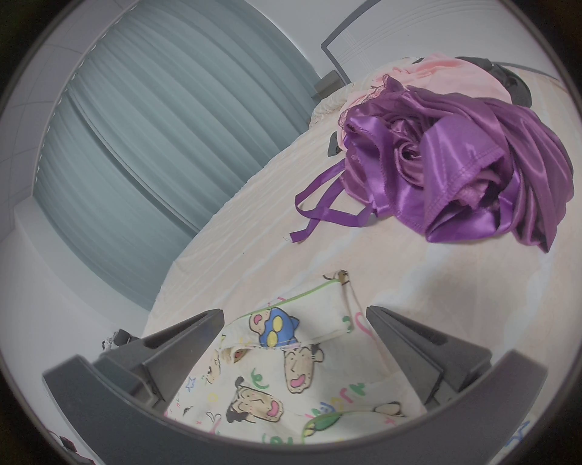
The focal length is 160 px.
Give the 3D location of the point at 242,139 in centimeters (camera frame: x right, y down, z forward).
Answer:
(-37.4, -73.0, 108.7)

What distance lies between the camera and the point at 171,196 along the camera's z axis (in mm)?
1117

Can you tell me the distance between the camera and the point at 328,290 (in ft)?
0.418

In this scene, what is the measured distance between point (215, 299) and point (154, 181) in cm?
137.5

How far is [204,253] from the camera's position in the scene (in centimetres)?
52.2

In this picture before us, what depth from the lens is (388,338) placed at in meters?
0.062

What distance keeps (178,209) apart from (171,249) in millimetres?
439

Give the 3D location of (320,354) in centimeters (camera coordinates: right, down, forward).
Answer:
(2.3, 9.1, 9.9)

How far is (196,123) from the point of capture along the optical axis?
937 millimetres

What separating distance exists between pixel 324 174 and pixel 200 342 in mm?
279

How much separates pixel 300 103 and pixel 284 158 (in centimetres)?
94.0

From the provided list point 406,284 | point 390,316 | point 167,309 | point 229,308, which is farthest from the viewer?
point 167,309

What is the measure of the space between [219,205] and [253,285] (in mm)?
1236

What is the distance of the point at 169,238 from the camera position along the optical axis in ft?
4.143

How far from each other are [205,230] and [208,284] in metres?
0.639

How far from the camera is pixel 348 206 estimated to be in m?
0.186

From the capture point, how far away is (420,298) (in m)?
0.080

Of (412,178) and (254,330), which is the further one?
(254,330)

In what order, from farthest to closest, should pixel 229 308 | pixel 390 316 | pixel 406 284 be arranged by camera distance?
1. pixel 229 308
2. pixel 406 284
3. pixel 390 316

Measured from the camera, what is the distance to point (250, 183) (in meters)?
0.832

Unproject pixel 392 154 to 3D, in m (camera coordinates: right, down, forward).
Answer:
(0.090, -0.069, 0.114)

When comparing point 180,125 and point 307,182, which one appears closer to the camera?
point 307,182

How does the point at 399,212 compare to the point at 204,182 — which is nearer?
the point at 399,212
